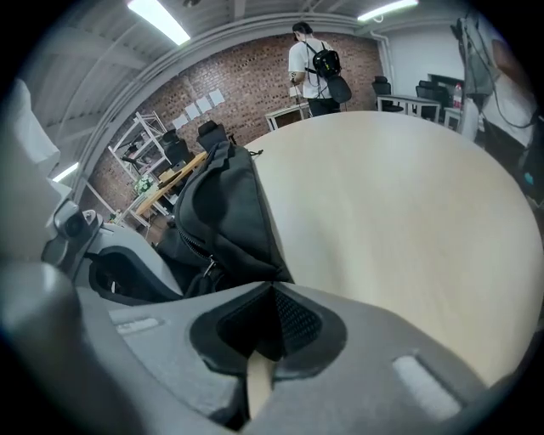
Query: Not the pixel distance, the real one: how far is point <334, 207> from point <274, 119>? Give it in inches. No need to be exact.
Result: 97in
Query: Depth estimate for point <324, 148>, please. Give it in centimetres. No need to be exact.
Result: 29cm
